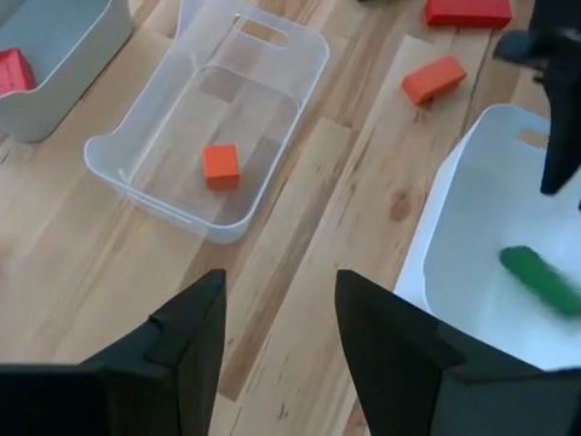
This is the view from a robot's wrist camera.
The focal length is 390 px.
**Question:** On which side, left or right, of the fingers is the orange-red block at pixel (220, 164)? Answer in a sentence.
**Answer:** With respect to the fingers, the orange-red block at pixel (220, 164) is located on the left.

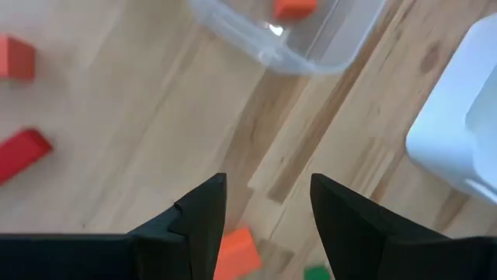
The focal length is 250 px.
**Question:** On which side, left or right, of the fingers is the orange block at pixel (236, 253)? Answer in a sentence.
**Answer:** With respect to the fingers, the orange block at pixel (236, 253) is located on the left.

